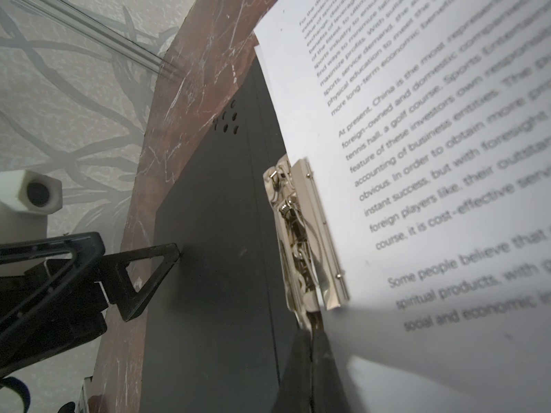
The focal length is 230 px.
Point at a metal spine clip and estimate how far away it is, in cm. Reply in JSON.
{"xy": [311, 268], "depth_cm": 10.1}
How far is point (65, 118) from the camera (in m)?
0.514
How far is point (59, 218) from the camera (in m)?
0.501
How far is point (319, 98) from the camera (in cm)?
11.9
